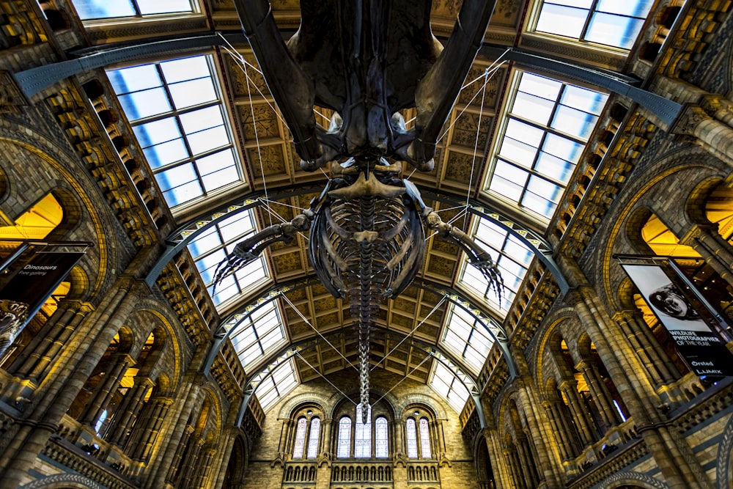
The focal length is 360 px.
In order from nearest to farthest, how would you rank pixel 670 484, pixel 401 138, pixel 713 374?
pixel 401 138 → pixel 713 374 → pixel 670 484

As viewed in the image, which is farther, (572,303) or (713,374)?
(572,303)

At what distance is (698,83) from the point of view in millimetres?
6820

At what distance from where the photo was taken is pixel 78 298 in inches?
357

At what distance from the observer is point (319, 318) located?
20.5m

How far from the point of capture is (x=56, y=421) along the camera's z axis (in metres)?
7.67

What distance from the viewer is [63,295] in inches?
432

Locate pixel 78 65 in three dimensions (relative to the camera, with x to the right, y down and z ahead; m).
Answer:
(-5.89, -3.66, 7.46)

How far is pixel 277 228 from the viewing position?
24.7ft

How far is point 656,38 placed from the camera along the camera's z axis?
7.35m

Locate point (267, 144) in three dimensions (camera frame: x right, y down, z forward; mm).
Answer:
(-3457, -3470, 12688)

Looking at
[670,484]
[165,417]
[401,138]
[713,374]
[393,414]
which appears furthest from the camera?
[393,414]

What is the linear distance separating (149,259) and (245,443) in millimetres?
13410

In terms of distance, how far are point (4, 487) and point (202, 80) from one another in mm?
10060

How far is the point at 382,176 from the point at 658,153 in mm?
6374

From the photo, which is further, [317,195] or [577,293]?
[317,195]

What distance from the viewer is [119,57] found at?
8.02 m

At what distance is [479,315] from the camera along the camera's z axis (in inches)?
625

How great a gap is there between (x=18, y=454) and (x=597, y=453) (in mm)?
13684

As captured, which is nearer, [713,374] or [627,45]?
[713,374]

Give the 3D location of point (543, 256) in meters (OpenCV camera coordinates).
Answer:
(5.58, 0.37, 11.49)

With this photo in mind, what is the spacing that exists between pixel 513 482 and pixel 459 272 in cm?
916

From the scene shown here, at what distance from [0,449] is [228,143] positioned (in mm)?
9262
